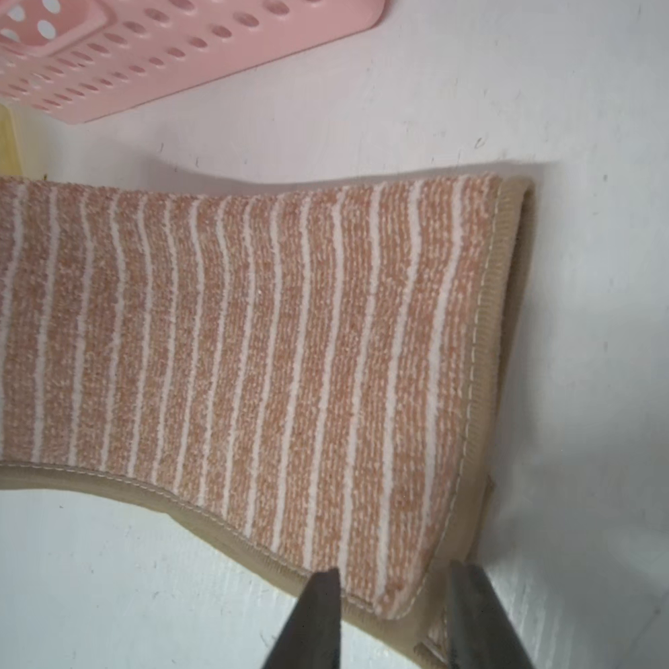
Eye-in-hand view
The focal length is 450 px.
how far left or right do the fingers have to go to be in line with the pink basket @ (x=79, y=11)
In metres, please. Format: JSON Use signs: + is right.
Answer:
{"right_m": -0.090}
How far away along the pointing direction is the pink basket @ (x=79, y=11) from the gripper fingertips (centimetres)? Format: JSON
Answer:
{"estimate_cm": 11.6}
